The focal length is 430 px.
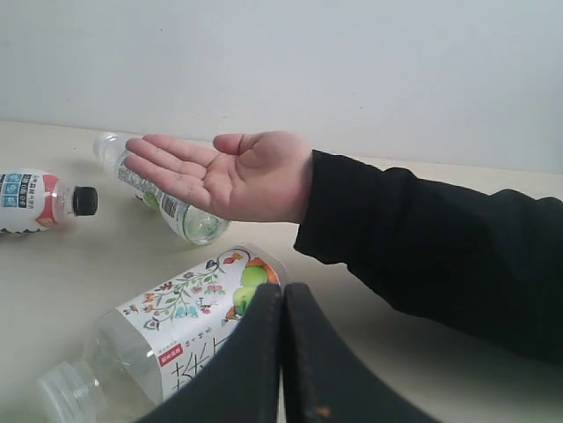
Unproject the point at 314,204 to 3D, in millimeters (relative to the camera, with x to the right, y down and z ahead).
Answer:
(23, 6, 290)

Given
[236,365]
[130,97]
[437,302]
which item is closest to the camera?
[236,365]

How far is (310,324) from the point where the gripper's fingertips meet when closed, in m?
0.029

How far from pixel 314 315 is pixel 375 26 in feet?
1.821

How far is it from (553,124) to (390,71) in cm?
25.3

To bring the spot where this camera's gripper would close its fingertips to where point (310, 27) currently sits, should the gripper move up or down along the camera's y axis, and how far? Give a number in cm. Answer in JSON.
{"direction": "up", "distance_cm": 25.5}

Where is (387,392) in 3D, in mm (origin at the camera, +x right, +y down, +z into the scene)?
(17, 31, 70)

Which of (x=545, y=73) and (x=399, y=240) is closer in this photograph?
(x=399, y=240)

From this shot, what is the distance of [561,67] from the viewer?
1.931 ft

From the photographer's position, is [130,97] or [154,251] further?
[130,97]

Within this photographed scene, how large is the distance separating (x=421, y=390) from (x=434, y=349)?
0.145ft

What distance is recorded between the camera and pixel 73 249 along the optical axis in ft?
1.428

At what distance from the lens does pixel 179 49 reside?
0.612 metres

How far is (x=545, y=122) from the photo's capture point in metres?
0.631

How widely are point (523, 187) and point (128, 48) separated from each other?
23.38 inches

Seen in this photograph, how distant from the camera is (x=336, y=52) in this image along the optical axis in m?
0.600

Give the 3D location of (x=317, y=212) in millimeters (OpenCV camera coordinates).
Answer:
(25, 12, 290)

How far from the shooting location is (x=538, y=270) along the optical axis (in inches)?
10.38

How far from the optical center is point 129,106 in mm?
664

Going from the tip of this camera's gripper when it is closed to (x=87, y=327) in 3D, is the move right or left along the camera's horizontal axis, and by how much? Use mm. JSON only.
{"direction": "left", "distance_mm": 155}

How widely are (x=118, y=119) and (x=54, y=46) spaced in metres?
0.129

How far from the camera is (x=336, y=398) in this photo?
6.7cm

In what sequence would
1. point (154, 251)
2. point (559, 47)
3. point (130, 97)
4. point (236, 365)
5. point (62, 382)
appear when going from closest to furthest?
1. point (236, 365)
2. point (62, 382)
3. point (154, 251)
4. point (559, 47)
5. point (130, 97)

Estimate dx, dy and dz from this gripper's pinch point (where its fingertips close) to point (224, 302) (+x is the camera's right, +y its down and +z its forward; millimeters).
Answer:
(-36, 38, 161)

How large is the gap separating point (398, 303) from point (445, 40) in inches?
16.37

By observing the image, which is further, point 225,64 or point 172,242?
point 225,64

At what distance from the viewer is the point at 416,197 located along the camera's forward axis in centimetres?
28.6
